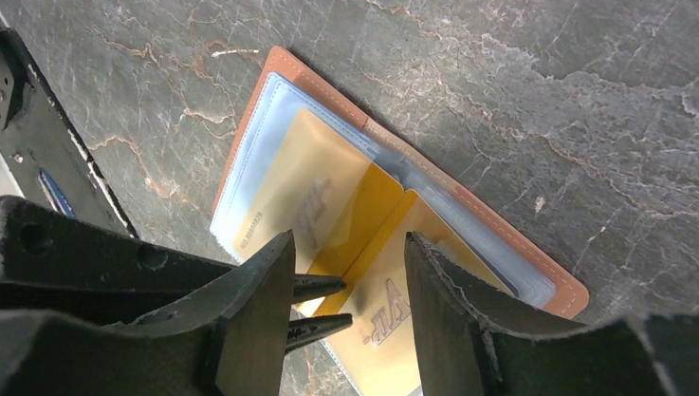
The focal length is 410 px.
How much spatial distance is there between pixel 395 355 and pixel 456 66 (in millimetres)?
114

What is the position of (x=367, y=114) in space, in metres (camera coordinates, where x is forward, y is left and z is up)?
(0.168, -0.007, 0.034)

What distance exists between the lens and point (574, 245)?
0.14 m

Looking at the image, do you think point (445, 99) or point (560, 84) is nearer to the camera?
point (560, 84)

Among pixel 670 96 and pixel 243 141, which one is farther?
pixel 243 141

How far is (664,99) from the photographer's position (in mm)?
115

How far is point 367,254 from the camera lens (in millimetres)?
167

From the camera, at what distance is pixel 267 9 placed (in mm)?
186

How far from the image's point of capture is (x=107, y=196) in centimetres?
30.0

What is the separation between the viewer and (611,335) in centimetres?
3.6

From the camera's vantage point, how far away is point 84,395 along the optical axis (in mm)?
39

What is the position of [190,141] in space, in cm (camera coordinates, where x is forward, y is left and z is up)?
(23.5, 9.1, 3.2)

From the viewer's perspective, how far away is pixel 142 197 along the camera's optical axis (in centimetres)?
27.4

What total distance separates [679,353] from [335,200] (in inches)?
5.64

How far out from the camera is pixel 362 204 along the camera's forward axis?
0.16m

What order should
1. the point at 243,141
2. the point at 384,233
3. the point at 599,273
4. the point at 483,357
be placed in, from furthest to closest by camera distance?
the point at 243,141, the point at 384,233, the point at 599,273, the point at 483,357

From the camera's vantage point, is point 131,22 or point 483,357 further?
point 131,22

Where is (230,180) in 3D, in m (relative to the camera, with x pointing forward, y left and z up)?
(0.195, 0.056, 0.008)

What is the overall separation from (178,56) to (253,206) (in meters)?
0.10

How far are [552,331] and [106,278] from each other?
10.9 centimetres

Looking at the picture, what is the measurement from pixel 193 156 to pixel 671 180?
22.0 centimetres

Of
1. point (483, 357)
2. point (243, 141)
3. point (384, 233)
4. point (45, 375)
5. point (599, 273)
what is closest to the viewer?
point (45, 375)

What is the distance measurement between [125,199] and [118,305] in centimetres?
19.8
